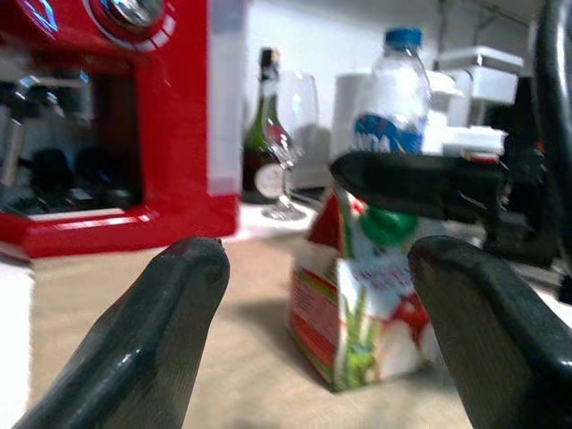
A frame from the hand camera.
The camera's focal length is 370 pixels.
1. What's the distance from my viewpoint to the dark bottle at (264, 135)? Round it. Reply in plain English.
Close to 21 inches.
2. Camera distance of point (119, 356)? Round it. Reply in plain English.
The depth is 2 inches.
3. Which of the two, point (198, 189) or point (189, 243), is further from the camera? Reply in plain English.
Point (198, 189) is more distant.
